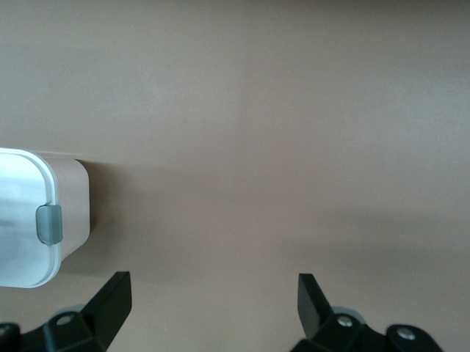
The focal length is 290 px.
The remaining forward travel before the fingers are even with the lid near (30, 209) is 0.288m.
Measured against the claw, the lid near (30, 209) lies left.
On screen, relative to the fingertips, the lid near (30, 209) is higher.
